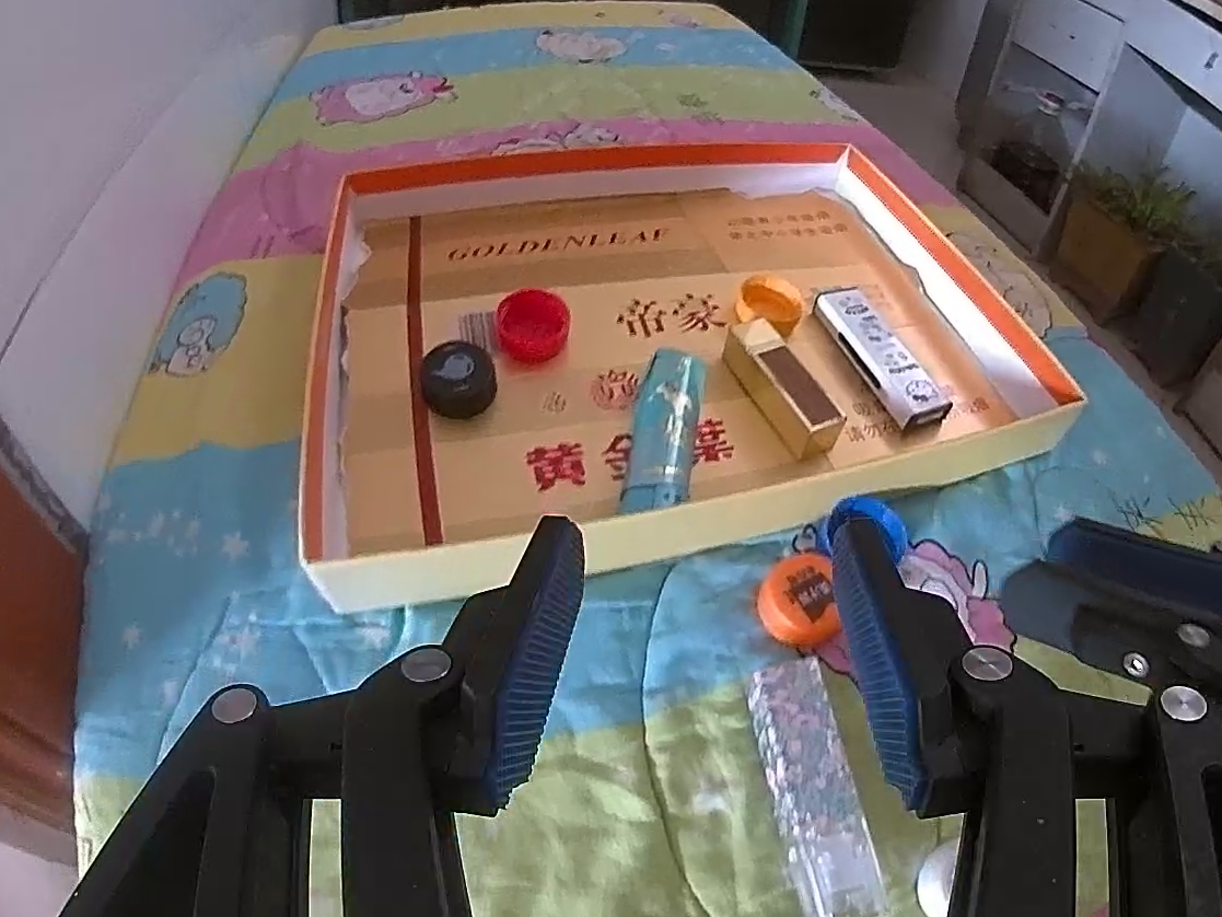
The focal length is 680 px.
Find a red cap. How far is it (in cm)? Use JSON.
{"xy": [534, 323], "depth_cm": 27.7}
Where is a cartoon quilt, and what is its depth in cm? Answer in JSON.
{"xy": [643, 807], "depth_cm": 15.7}
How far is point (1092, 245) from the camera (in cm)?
127.0
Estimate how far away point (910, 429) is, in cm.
27.4
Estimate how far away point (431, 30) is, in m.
0.60
